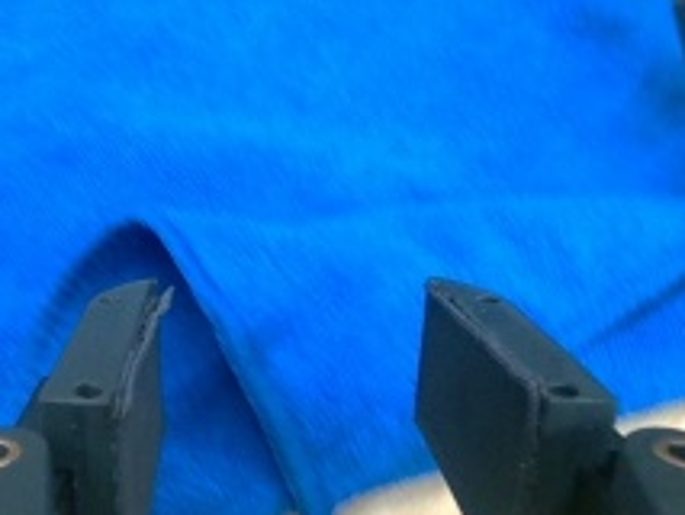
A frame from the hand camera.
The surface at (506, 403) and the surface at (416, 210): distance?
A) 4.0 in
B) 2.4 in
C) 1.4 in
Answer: A
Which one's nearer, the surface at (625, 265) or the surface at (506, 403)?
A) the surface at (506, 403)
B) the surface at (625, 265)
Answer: A
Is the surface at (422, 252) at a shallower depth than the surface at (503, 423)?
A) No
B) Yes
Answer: A
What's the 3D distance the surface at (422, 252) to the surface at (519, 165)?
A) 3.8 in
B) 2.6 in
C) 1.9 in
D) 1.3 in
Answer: C
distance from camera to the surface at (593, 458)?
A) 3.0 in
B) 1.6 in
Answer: A
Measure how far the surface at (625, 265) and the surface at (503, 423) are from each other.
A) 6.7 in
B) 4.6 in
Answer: B
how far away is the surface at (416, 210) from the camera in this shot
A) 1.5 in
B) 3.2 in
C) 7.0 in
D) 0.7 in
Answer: C
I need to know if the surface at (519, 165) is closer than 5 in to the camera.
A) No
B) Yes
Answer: A
